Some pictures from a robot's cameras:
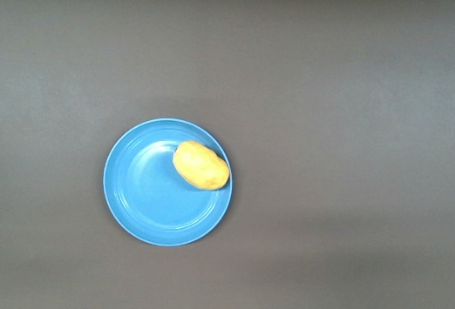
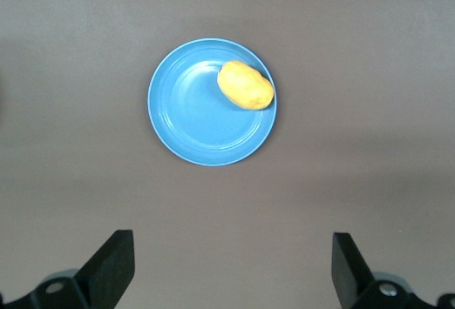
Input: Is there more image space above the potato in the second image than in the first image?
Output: No.
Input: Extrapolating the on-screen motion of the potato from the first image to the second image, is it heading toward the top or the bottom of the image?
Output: The top.
